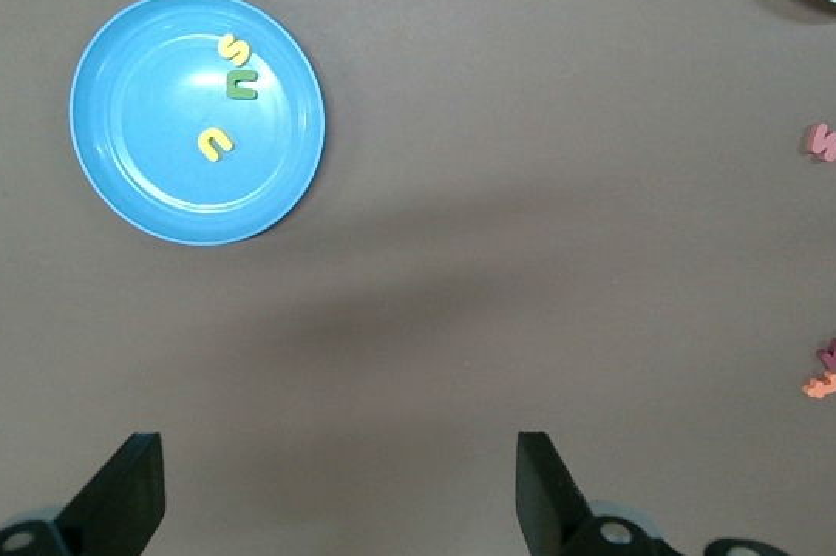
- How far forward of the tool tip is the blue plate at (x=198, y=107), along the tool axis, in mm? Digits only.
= 330
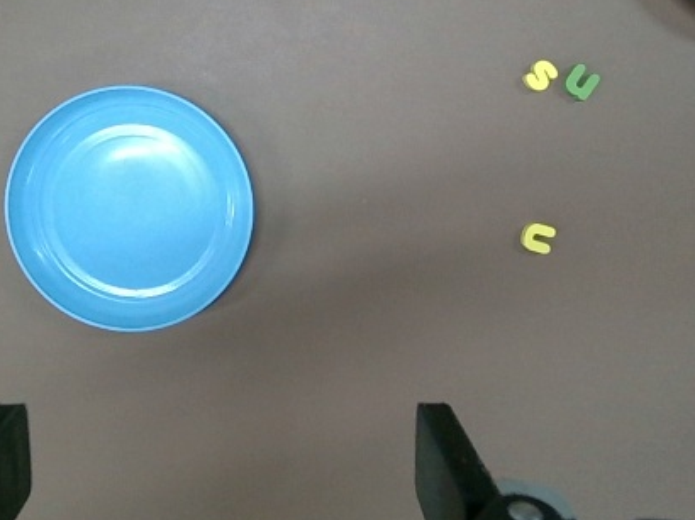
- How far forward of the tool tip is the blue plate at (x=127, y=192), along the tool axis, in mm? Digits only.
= 377
